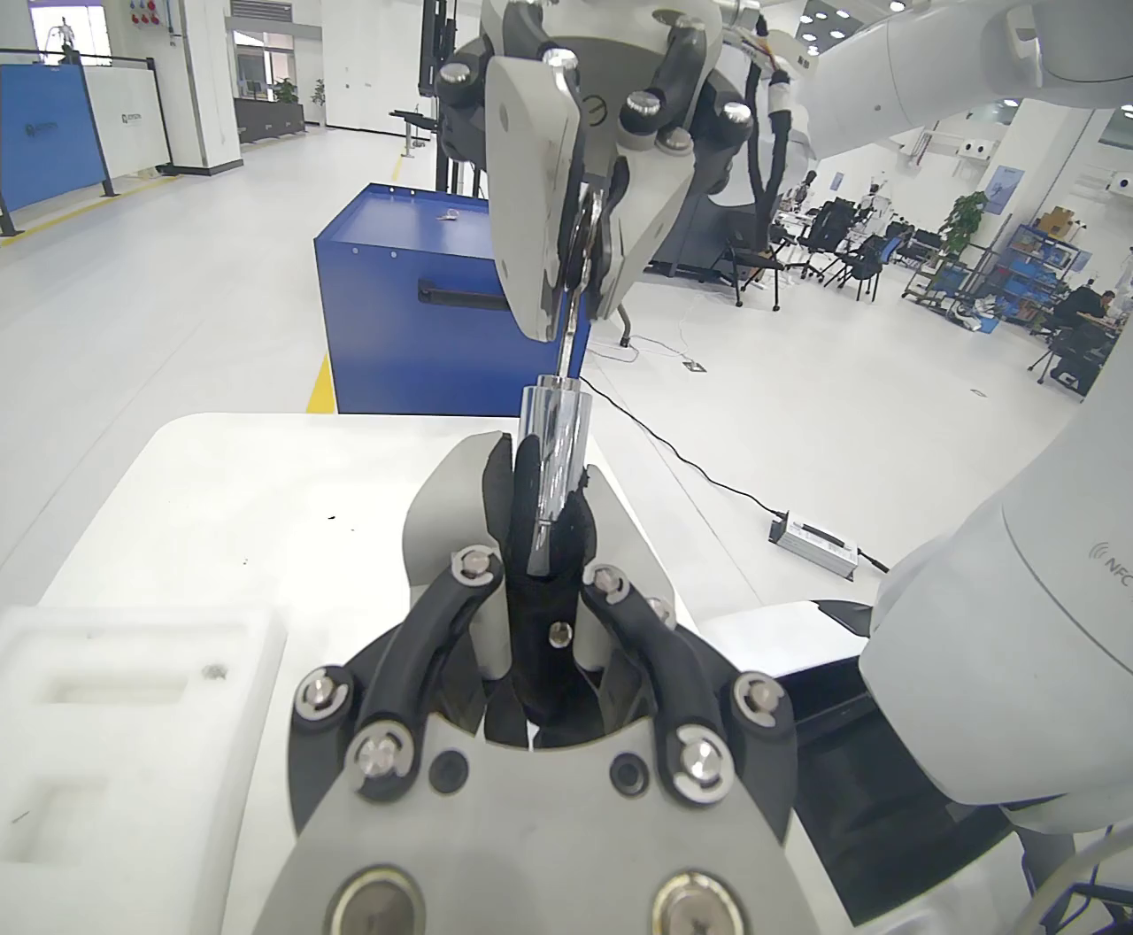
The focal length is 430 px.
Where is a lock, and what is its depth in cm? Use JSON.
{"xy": [557, 452], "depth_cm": 11.9}
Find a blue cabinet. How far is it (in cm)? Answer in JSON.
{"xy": [416, 301], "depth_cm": 61.1}
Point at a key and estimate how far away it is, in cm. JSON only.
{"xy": [578, 258], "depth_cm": 9.8}
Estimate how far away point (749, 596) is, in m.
1.307
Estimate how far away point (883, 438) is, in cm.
232.0
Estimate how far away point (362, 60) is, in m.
5.342
